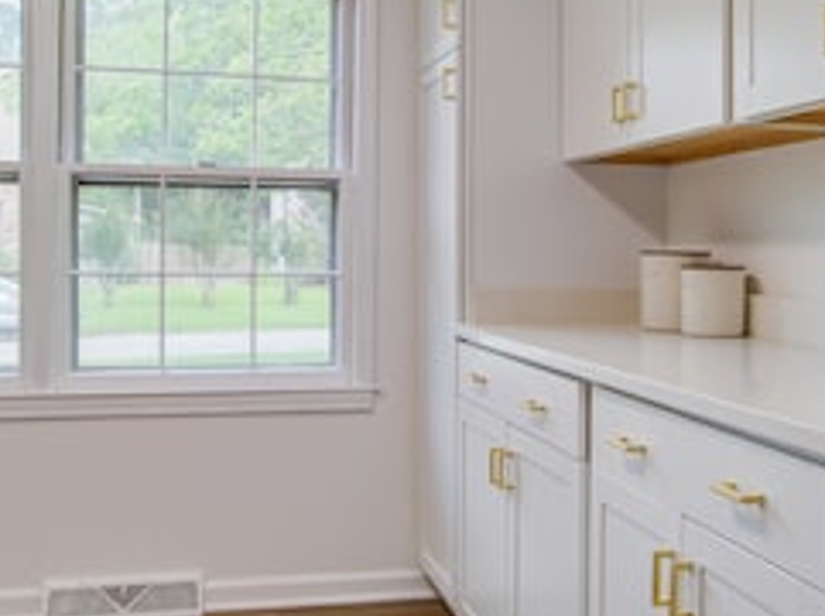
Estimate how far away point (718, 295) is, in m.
2.498
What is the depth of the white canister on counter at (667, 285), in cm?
268.2
